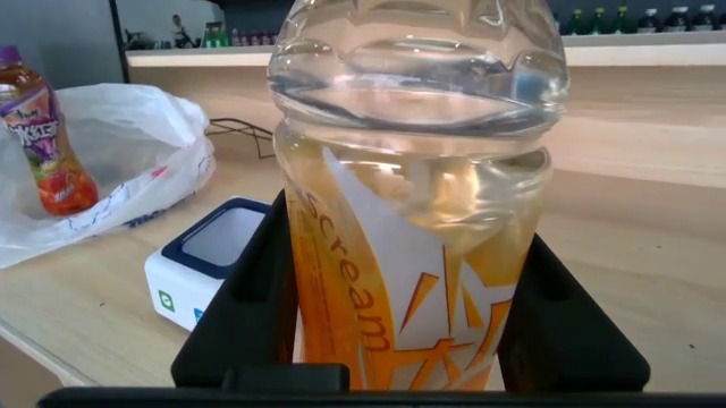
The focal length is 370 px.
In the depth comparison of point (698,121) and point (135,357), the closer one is point (135,357).
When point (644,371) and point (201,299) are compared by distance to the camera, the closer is point (644,371).
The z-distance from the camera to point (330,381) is 6.1 cm.
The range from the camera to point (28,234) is 46.2 cm.
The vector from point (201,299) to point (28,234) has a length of 35.4 cm.
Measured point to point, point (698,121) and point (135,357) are 62.4 cm apart.
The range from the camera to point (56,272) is 41.0 cm.
